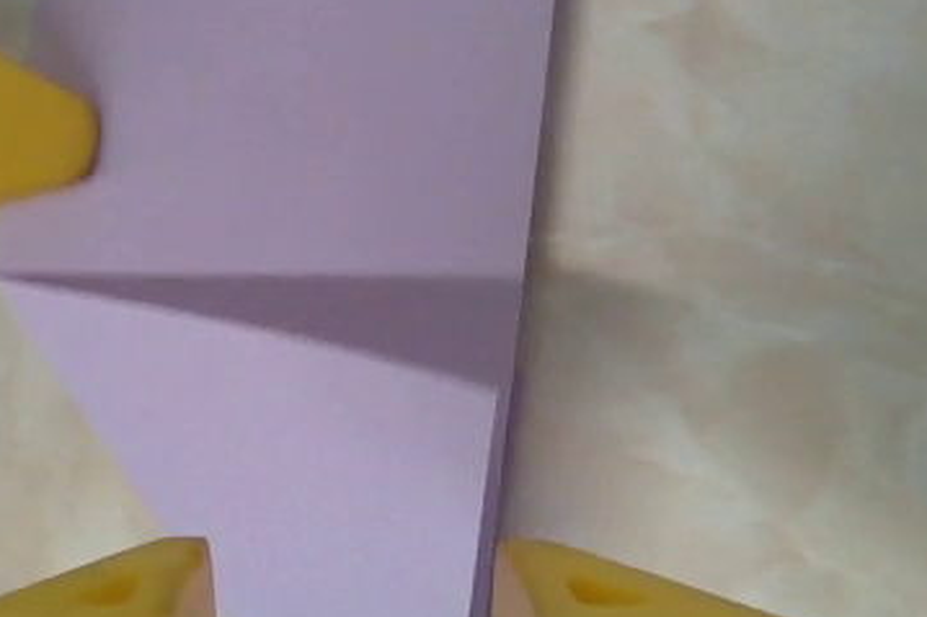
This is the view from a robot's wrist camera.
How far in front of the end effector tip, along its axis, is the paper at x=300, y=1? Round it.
13 cm
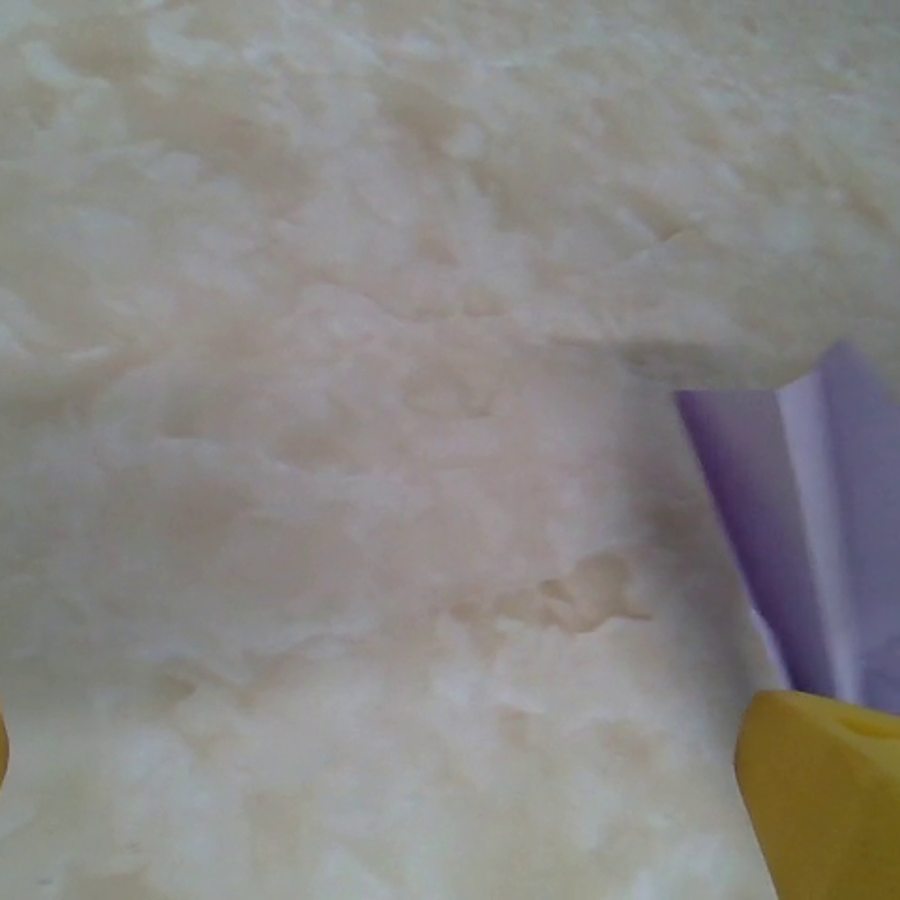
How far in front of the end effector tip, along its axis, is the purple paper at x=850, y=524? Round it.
15 cm
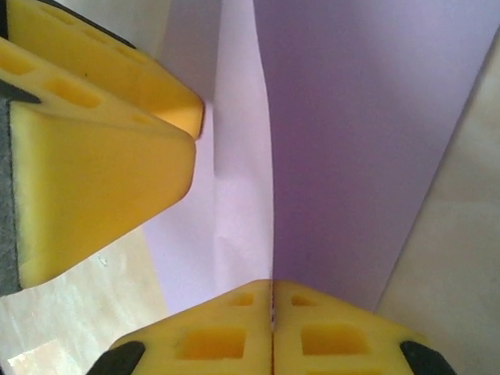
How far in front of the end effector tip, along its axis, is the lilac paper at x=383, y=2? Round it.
2 cm
